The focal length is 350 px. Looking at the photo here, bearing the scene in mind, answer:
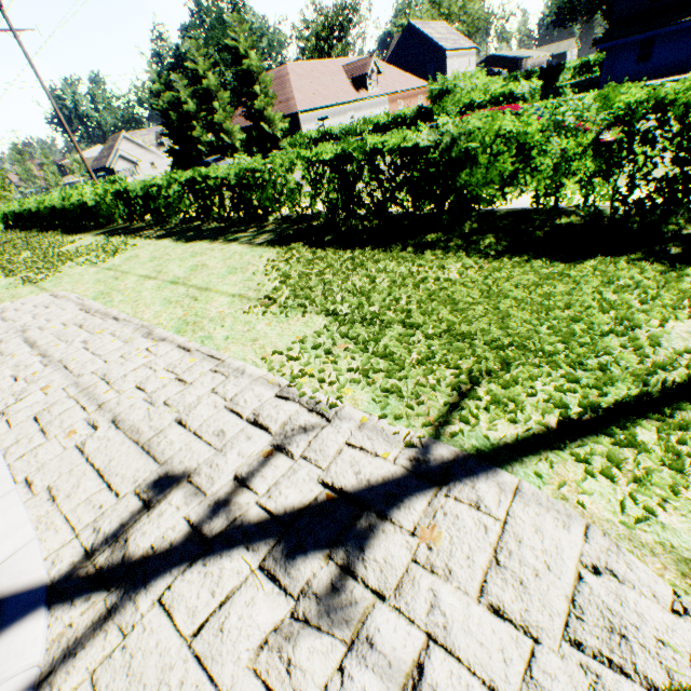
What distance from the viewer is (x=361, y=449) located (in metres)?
2.84

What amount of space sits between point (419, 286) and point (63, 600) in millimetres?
4806

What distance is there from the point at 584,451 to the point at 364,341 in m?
2.36

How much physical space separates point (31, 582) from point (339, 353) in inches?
122

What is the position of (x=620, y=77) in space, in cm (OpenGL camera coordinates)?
(2306, 2252, -2900)

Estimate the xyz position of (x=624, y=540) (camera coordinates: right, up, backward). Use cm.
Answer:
(157, -110, -195)

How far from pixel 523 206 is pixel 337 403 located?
6.04m

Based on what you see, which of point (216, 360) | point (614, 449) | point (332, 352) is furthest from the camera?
point (216, 360)

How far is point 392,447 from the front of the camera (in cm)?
279

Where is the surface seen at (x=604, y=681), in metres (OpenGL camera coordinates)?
(1.14, -1.48, -1.52)

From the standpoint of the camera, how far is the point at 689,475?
85.2 inches

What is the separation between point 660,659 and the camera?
154 centimetres

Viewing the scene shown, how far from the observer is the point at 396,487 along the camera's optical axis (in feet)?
8.18

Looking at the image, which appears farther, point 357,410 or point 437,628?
point 357,410

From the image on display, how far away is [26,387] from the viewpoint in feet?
16.3

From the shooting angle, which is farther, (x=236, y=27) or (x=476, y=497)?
(x=236, y=27)

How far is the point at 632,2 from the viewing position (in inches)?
1046

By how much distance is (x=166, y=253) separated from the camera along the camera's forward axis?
10.3m

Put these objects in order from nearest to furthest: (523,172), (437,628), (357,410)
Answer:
(437,628) → (357,410) → (523,172)

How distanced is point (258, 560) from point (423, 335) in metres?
2.71

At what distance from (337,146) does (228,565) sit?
7.98m

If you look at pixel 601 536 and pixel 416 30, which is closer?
pixel 601 536

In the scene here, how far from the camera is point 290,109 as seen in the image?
31750 millimetres
